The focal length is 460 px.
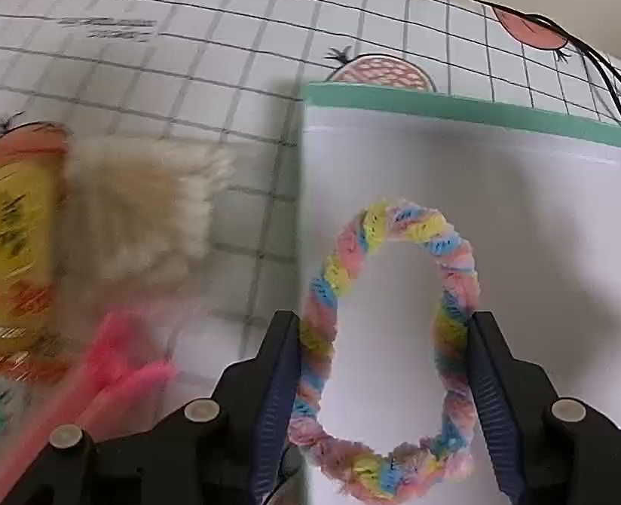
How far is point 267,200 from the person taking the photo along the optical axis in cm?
21.2

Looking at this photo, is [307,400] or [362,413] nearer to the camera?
[307,400]

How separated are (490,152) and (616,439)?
197mm

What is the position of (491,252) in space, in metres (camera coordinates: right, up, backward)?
(0.087, -0.001, -0.212)

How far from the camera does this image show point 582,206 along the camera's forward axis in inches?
9.09

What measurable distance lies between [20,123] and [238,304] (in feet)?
0.509

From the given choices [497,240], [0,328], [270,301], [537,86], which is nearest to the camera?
[0,328]

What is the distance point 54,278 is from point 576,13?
434 millimetres

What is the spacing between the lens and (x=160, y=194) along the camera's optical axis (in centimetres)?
17.4

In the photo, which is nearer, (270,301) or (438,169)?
(270,301)

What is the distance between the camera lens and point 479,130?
22.7 cm

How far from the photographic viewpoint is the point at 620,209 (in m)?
0.235

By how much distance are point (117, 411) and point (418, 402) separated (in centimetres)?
11.9

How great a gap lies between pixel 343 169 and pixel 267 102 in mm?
56

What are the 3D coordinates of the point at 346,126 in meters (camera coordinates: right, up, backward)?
(0.017, 0.062, -0.222)

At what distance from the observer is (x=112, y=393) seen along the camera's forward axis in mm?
151

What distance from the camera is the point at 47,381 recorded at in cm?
16.8

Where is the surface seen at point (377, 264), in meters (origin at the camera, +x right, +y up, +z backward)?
(0.029, -0.006, -0.202)

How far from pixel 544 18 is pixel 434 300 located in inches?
10.90

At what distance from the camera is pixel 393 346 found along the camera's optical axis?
190 millimetres

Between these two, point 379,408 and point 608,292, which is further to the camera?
point 608,292

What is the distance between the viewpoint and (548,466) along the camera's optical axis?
6.6 cm

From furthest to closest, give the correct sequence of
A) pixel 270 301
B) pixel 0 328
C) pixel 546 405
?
pixel 270 301
pixel 0 328
pixel 546 405
